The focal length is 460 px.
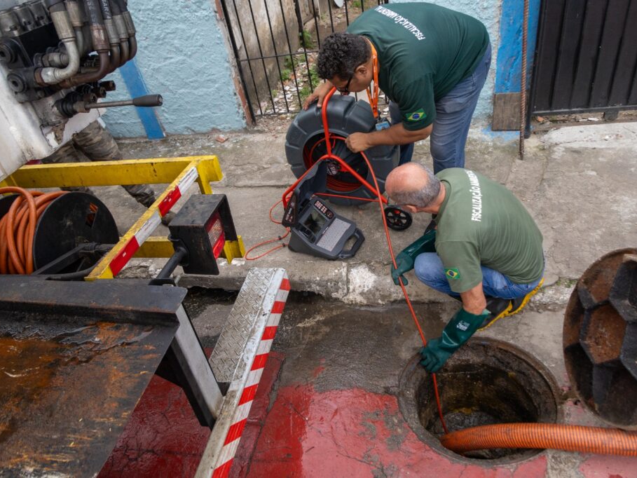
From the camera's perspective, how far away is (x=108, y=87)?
2759 mm

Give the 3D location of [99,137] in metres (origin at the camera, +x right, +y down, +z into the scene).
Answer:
(-1.98, -0.92, 4.13)

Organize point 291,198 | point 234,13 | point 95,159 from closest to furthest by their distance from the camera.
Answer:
1. point 291,198
2. point 95,159
3. point 234,13

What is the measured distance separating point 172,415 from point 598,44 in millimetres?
4973

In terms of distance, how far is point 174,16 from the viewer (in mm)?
5152

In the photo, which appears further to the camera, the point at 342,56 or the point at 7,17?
the point at 342,56

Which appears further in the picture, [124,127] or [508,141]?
[124,127]

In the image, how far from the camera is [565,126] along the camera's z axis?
4.87m

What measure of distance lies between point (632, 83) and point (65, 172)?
5222 millimetres

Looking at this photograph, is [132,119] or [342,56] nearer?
[342,56]

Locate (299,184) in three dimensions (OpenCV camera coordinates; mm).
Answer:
(-144, -412, 3465)

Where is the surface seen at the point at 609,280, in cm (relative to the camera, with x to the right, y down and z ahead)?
(153, 22, 243)

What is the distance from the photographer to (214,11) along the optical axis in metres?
5.04

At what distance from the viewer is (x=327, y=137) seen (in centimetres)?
360

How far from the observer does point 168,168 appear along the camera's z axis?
3.01 meters

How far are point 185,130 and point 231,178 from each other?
144 centimetres

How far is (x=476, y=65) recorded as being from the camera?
344cm

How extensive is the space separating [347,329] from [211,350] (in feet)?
3.40

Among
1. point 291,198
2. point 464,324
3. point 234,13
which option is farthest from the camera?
point 234,13

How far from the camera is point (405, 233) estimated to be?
3.90 m

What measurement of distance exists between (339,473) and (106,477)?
1399mm

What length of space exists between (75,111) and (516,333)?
10.0 feet

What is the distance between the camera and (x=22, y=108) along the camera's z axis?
231 centimetres
